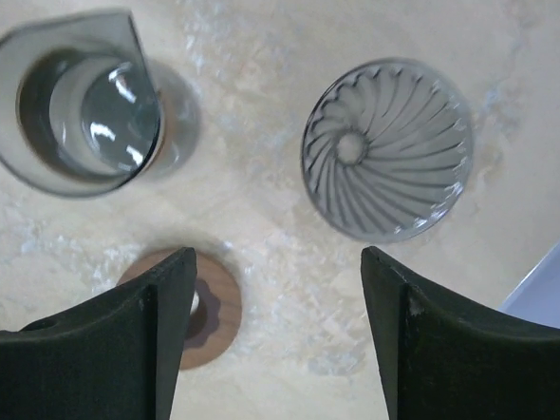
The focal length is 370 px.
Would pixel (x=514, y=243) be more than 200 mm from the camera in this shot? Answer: yes
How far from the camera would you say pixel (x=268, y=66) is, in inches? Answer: 11 in
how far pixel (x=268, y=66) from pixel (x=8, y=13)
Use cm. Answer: 18 cm
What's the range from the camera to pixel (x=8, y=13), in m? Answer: 0.25 m
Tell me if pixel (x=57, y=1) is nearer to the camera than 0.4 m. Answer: yes
